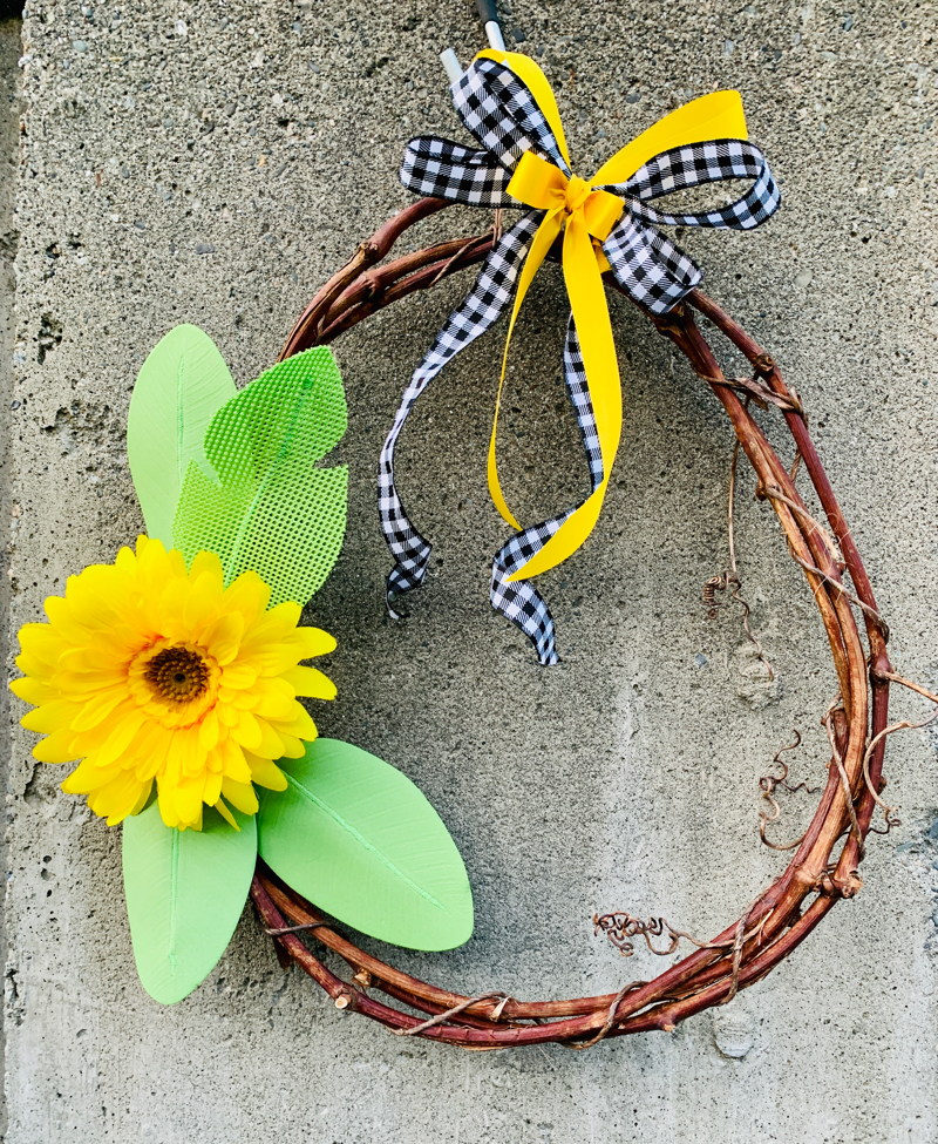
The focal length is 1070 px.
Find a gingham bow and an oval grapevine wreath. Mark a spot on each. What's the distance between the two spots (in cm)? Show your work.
Gingham bow: at (590, 249), depth ~ 36.2 cm
Oval grapevine wreath: at (272, 540), depth ~ 37.5 cm
Difference in the image plane ~ 14.7 cm
Depth difference = 37.5 - 36.2 = 1.3 cm
Total distance = sqrt(difference in the image plane**2 + depth difference**2) = sqrt(14.7**2 + 1.3**2) = 14.8 cm
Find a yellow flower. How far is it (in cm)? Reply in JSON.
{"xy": [170, 684], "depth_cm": 35.7}
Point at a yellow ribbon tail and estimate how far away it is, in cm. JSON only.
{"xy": [596, 383], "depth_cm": 35.9}
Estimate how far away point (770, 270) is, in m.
0.411
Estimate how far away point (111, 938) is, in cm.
41.9
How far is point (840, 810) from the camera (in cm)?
35.5
